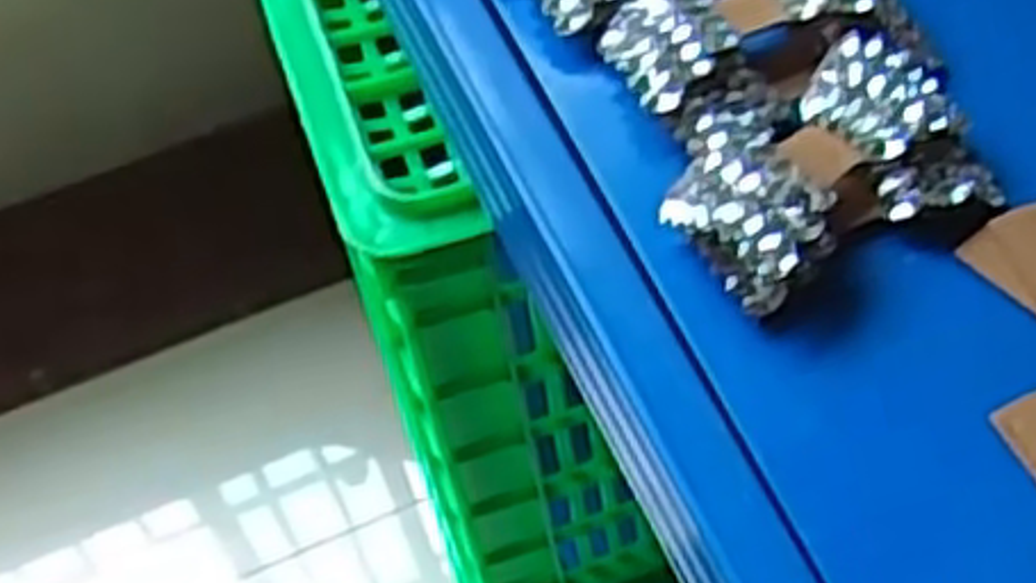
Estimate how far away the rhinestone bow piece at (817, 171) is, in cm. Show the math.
Edges: (697, 250), (903, 49)
Real span: about 8.1 cm
Span in pixels = sqrt((903 - 697)^2 + (250 - 49)^2) = 288 px
Focal length: about 1510 px
Distance from the camera = focal length * real span / span in pixels = 1510 * 8.1 / 288 = 42.5 cm
